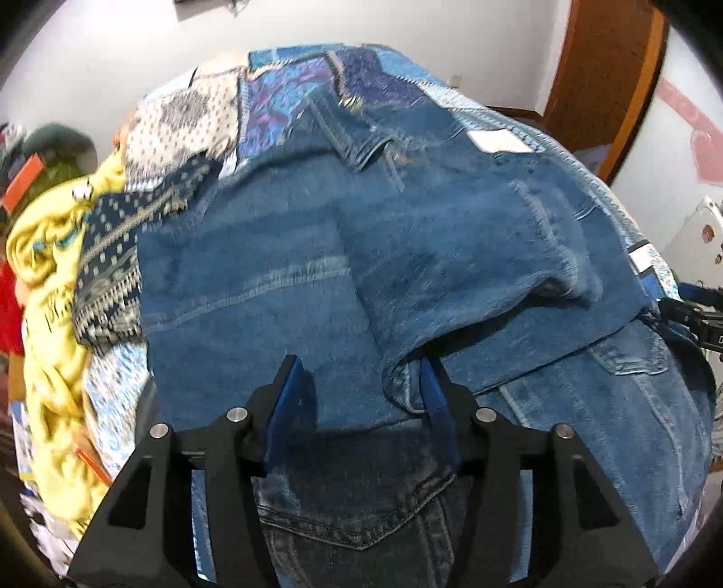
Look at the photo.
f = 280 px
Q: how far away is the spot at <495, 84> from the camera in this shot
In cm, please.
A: 134 cm
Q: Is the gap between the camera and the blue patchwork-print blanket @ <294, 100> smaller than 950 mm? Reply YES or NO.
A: YES
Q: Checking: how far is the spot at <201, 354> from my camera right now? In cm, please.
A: 16 cm
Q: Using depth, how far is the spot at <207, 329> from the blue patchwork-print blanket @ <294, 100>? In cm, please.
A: 41 cm
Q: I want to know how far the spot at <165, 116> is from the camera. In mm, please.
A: 341 mm
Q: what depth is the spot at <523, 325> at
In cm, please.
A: 14 cm
